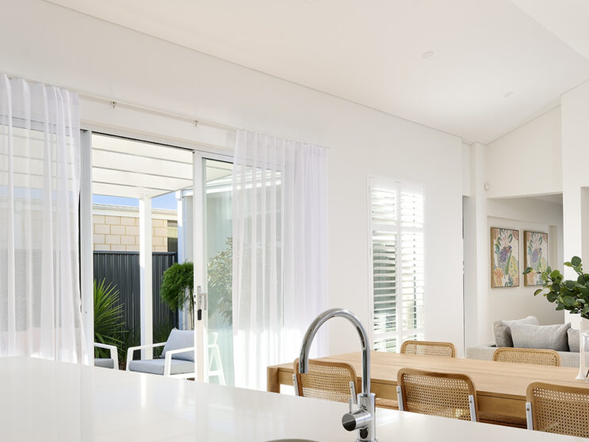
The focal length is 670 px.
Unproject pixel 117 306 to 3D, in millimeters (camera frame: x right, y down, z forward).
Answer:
(-1773, 877, 6921)

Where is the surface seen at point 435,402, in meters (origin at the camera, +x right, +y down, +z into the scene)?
(0.63, 0.81, 2.92)

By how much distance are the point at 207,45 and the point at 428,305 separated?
3.59 meters

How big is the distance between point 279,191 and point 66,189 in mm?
1767

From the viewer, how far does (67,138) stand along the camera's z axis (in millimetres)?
4011

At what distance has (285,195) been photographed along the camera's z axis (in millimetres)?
5305

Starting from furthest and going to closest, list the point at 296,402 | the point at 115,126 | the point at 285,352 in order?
the point at 285,352, the point at 115,126, the point at 296,402

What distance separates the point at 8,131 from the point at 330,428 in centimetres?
285

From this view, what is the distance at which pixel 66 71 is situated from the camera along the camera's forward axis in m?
4.15

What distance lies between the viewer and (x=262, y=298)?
16.6ft

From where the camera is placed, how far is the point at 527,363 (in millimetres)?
3784

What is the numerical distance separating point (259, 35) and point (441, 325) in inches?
151

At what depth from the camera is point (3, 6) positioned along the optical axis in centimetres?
388

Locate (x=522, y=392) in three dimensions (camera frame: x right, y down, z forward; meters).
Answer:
(1.00, 0.75, 2.79)

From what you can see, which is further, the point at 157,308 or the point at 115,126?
the point at 157,308

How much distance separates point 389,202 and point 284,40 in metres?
2.19

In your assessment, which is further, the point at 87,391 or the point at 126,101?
the point at 126,101

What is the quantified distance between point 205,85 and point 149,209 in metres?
1.78

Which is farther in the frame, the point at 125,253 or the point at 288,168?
the point at 125,253

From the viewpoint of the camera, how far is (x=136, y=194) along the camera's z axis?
6339 mm

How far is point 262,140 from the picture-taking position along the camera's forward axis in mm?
5197

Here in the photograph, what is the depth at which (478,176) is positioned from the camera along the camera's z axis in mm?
7787

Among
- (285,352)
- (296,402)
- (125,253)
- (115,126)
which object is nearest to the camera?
(296,402)
